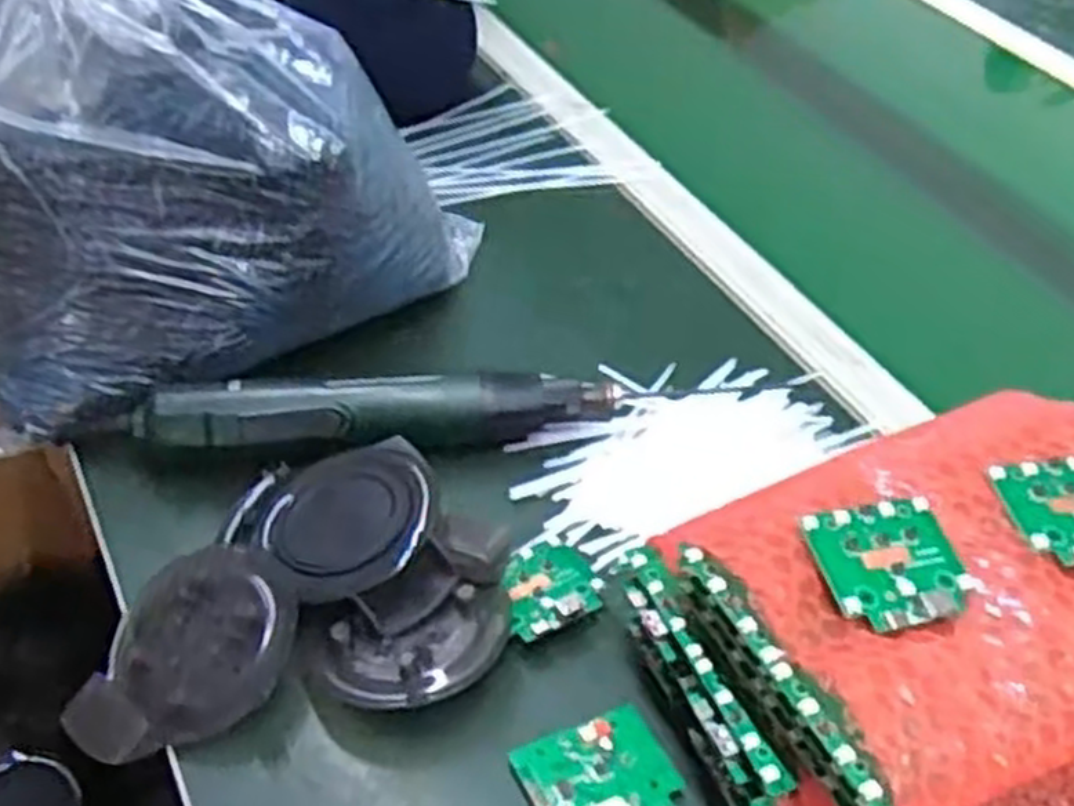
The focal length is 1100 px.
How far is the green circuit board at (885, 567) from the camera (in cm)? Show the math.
Opposite edges: (823, 586), (954, 547)
True size across the view ≈ 5.2 cm
Size in the image = √((954 - 823)² + (586 - 547)²) = 137 px
Distance = focal length · true size / size in the image = 1100 · 5.2 / 137 = 41.8 cm
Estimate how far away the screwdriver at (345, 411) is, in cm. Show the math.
Opposite edges: (130, 418), (619, 408)
True size across the view ≈ 25.2 cm
Size in the image = √((619 - 130)² + (418 - 408)²) = 489 px
Distance = focal length · true size / size in the image = 1100 · 25.2 / 489 = 56.7 cm
